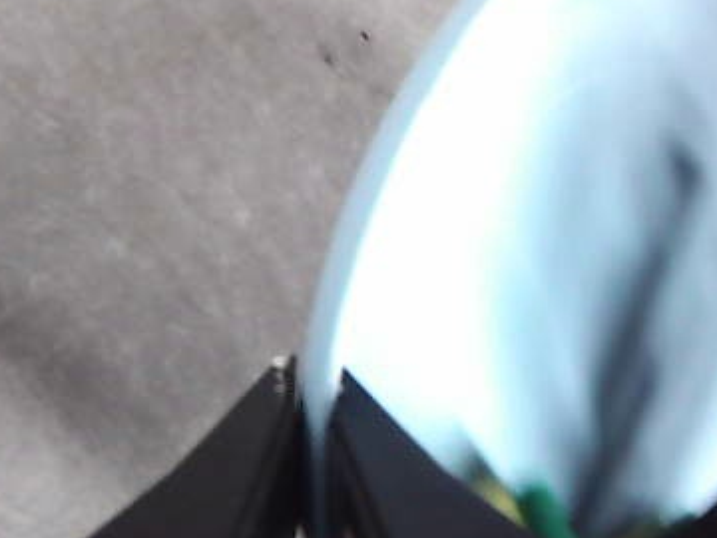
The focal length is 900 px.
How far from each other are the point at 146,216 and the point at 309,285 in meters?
0.07

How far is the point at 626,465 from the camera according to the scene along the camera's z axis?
19.5cm

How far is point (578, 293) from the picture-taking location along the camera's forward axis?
0.613ft

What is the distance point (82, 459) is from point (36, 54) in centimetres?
14.5

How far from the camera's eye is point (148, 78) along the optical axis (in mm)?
340

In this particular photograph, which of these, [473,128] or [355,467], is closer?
[355,467]

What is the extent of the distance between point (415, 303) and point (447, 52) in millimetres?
45

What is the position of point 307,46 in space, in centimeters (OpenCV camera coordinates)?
(-2.1, -9.5, 37.9)

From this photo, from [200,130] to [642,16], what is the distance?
0.20 m

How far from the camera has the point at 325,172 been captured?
0.37 meters

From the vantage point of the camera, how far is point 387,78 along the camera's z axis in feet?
1.29

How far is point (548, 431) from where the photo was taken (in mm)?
183

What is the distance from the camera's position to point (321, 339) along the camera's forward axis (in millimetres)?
115

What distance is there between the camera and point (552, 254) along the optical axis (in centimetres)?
18.1

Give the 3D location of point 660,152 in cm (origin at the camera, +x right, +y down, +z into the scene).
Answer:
(6.3, -2.5, 19.3)

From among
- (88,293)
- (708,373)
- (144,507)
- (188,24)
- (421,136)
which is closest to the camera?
(144,507)

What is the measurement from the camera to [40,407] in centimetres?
29.2

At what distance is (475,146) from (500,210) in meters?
0.01

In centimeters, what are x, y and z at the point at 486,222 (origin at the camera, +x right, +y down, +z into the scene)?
(2.3, -0.9, 16.6)

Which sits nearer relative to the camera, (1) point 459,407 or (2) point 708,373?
(1) point 459,407

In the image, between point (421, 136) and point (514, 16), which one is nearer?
point (421, 136)

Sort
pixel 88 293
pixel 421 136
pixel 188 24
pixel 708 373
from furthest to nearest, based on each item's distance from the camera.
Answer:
1. pixel 188 24
2. pixel 88 293
3. pixel 708 373
4. pixel 421 136

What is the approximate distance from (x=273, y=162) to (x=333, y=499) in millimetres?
260
